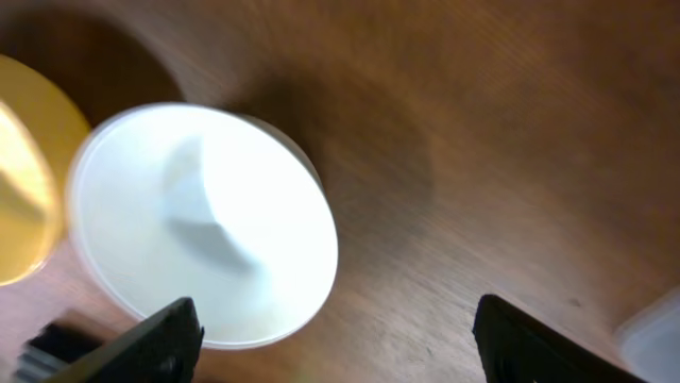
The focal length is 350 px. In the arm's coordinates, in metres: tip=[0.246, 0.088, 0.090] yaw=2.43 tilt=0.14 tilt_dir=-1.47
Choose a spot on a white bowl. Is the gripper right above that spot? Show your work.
White bowl: pixel (202, 218)
Going straight down, the gripper lands at: (358, 189)
Gap right in the picture ~ -0.092 m
Gap up in the picture ~ -0.023 m
Picture right, in the arm's axes = (cos(yaw), sin(yaw)) = (cos(2.43), sin(2.43)) = (-0.757, 0.653)
Picture up, in the arm's axes = (-sin(yaw), cos(yaw)) = (-0.653, -0.757)
Move = gap right * picture right + gap up * picture up = -0.092 * (-0.757, 0.653) + (-0.023) * (-0.653, -0.757) = (0.085, -0.043) m
New position = tip + move = (0.246, 0.088) + (0.085, -0.043) = (0.331, 0.045) m
Length of the move = sqrt(0.085**2 + (-0.043)**2) = 0.095 m
Lined up (within 0.02 m)? 0.095 >= 0.02, so no
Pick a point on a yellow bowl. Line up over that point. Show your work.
Yellow bowl: pixel (44, 123)
Going straight down, the gripper lands at: (358, 189)
Gap right in the picture ~ -0.137 m
Gap up in the picture ~ 0.039 m
Picture right, in the arm's axes = (cos(yaw), sin(yaw)) = (cos(2.43), sin(2.43)) = (-0.757, 0.653)
Picture up, in the arm's axes = (-sin(yaw), cos(yaw)) = (-0.653, -0.757)
Move = gap right * picture right + gap up * picture up = -0.137 * (-0.757, 0.653) + 0.039 * (-0.653, -0.757) = (0.078, -0.119) m
New position = tip + move = (0.246, 0.088) + (0.078, -0.119) = (0.324, -0.031) m
Length of the move = sqrt(0.078**2 + (-0.119)**2) = 0.142 m
Lined up before moving (within 0.02 m)? 0.142 >= 0.02, so no
